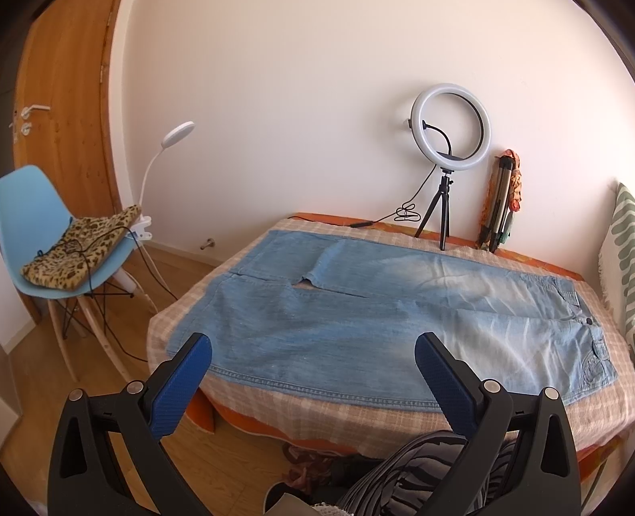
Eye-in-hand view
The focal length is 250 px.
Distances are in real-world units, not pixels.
Prompt: Next, the distance between the point at [153, 267] and the point at [239, 304].
Response: 106.2 cm

Prompt: Next, the distance between the point at [386, 416] and the point at [185, 323].
Response: 35.0 cm

Prompt: Next, the distance between the point at [301, 161] and the point at [510, 209].
Response: 69.2 cm

